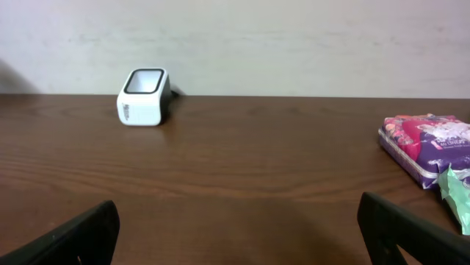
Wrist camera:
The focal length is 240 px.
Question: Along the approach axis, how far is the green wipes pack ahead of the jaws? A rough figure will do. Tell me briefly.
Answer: Looks like 16 cm.

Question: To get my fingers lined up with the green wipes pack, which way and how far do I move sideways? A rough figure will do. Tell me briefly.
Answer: 26 cm to the right, more or less.

